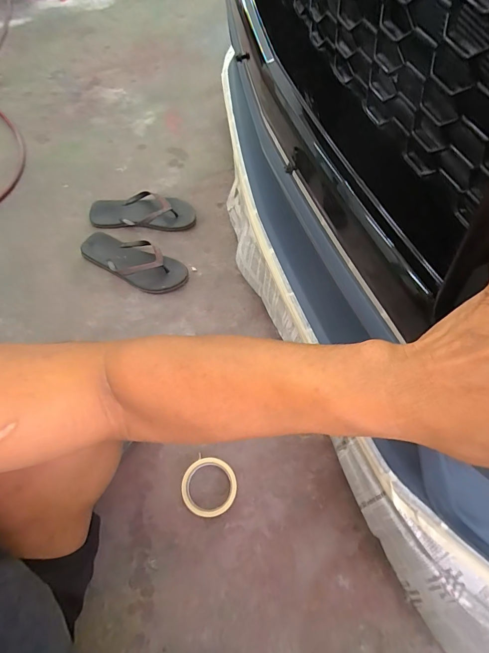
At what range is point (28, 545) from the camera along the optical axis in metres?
0.348

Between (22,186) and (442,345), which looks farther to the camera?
(22,186)

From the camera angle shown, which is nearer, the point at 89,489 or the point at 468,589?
the point at 89,489

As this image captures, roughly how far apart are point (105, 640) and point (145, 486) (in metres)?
0.221

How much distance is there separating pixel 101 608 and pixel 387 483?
494 mm

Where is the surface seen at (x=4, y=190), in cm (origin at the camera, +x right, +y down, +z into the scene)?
(-65.1, -37.0, 97.0)

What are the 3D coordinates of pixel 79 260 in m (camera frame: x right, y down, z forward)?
(-0.397, -0.157, 0.860)

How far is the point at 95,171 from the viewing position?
3.351 feet

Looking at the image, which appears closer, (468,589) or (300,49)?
(468,589)

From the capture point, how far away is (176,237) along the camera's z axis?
90.4 cm

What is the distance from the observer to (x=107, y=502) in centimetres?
64.0

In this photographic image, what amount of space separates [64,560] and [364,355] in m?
0.419

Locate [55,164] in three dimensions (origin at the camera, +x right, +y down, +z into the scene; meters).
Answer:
(-0.527, -0.452, 0.996)

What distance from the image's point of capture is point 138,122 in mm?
1093

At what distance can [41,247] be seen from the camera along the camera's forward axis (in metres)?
0.888

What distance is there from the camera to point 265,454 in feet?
2.254

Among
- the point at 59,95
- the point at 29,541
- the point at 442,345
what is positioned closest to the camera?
the point at 442,345

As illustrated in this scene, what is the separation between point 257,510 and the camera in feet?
2.094

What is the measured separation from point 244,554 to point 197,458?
17.7cm

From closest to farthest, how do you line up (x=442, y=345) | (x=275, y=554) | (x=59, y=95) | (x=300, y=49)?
(x=442, y=345) → (x=300, y=49) → (x=275, y=554) → (x=59, y=95)

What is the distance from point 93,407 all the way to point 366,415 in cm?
18.1

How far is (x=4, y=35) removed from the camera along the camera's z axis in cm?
126.0

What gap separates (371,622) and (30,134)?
141.6 centimetres
